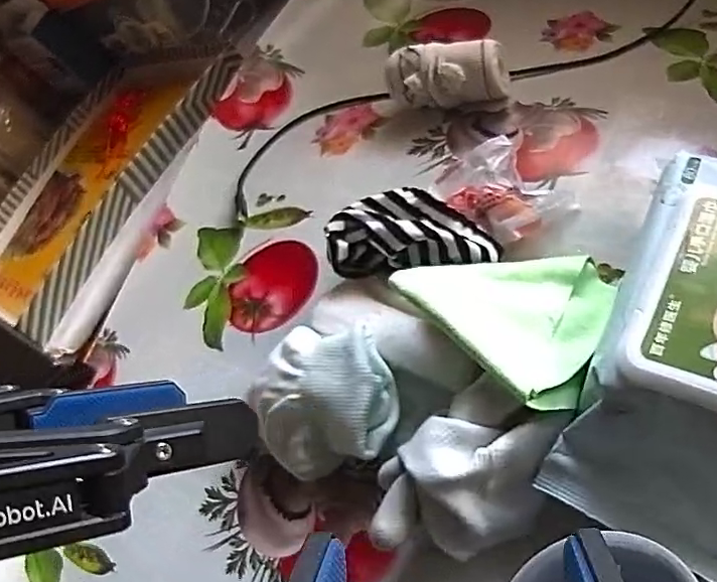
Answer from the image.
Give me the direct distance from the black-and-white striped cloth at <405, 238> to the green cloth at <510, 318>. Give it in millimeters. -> Close to 76 mm.
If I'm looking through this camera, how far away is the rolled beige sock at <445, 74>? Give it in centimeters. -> That's 38 cm.
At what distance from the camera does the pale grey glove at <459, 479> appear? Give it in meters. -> The depth is 0.22 m.
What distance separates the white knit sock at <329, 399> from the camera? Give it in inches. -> Roughly 11 in.
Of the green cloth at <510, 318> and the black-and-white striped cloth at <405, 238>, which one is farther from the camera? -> The black-and-white striped cloth lies farther out.
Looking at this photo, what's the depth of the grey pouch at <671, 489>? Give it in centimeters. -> 19 cm from the camera.
